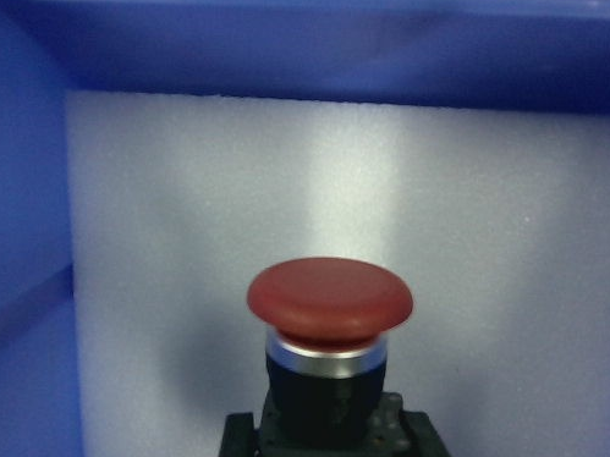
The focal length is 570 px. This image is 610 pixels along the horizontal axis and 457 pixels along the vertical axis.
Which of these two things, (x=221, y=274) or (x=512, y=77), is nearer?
(x=512, y=77)

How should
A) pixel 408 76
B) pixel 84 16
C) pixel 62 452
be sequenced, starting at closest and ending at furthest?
pixel 84 16
pixel 408 76
pixel 62 452

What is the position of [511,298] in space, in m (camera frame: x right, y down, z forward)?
(0.062, 0.021, 0.172)

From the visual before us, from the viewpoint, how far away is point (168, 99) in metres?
0.17

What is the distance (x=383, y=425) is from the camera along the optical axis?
0.15 metres

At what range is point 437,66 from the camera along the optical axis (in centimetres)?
14.7

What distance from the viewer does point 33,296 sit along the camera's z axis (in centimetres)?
15.2

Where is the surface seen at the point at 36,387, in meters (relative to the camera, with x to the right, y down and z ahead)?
(-0.075, 0.045, 0.156)

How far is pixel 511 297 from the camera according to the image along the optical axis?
172mm

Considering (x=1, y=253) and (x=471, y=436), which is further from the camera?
(x=471, y=436)

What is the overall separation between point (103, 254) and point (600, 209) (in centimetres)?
14.8

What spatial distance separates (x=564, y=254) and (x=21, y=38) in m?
0.16

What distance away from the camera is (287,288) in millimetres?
144

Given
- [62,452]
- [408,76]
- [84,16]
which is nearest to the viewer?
[84,16]

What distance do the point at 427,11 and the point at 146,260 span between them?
0.11 meters

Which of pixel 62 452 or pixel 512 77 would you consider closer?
pixel 512 77

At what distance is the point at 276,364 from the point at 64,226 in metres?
0.08

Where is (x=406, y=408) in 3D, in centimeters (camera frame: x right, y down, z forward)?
(3.2, 5.7, 18.1)

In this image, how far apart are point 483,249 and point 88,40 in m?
0.12

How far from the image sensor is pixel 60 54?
0.483 feet

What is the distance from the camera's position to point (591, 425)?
0.18 metres

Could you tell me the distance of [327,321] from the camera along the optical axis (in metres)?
0.13

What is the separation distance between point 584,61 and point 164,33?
0.10 metres
